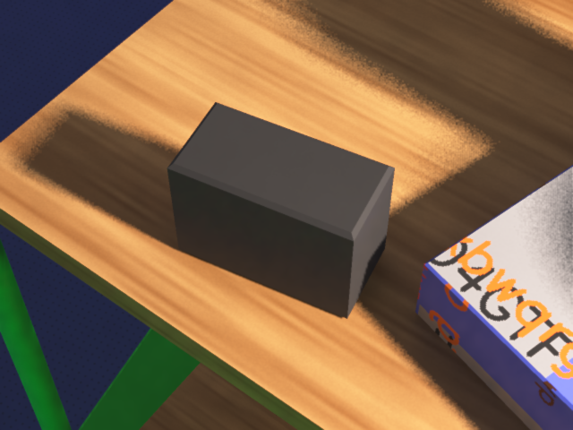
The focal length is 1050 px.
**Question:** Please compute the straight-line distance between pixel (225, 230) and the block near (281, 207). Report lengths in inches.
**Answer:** roughly 1.1 inches

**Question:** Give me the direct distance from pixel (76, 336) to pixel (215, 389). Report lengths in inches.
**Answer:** Around 41.6 inches, point to point.

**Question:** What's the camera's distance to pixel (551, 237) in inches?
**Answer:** I'd estimate 12.0 inches.

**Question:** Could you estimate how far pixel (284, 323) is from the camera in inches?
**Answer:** 12.6 inches.

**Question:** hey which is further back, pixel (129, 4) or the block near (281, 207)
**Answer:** Pixel (129, 4).

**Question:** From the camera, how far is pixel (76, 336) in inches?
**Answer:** I'd estimate 63.8 inches.

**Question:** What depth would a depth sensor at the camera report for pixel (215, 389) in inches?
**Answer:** Its depth is about 23.9 inches.

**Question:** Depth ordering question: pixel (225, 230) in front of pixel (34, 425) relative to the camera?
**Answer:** Yes.

